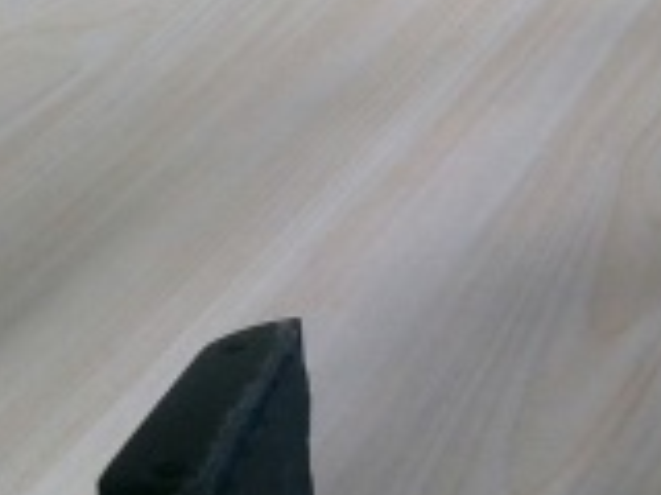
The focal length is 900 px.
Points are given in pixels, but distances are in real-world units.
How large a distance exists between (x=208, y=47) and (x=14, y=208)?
0.073 metres

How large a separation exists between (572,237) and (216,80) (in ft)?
0.354

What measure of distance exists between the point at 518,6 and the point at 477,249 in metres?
0.100

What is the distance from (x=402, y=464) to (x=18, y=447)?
0.245 ft

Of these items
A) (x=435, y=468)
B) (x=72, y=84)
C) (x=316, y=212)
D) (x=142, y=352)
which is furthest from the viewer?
(x=72, y=84)

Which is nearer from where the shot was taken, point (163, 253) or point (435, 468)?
point (435, 468)

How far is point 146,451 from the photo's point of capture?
0.258 feet

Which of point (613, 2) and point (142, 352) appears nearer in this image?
point (142, 352)

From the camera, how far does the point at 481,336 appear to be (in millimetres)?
190

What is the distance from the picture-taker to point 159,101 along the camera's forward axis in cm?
25.2

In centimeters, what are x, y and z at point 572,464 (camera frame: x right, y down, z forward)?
(4.7, 4.2, 16.7)

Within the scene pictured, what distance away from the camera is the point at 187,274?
0.686ft

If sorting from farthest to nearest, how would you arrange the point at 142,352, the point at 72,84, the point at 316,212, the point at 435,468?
the point at 72,84 → the point at 316,212 → the point at 142,352 → the point at 435,468

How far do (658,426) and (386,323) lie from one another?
0.202 feet

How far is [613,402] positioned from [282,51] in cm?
14.2

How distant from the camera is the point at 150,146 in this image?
24.0cm

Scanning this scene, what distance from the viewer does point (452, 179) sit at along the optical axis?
22.3 centimetres

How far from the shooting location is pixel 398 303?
0.198m

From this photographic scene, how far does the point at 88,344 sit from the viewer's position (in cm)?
19.8

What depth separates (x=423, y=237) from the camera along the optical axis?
211 millimetres

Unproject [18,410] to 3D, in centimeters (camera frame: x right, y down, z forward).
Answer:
(-6.1, 3.3, 18.8)

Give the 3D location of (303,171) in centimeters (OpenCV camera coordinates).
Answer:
(-0.6, -1.9, 22.9)

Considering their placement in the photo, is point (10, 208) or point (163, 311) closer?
point (163, 311)
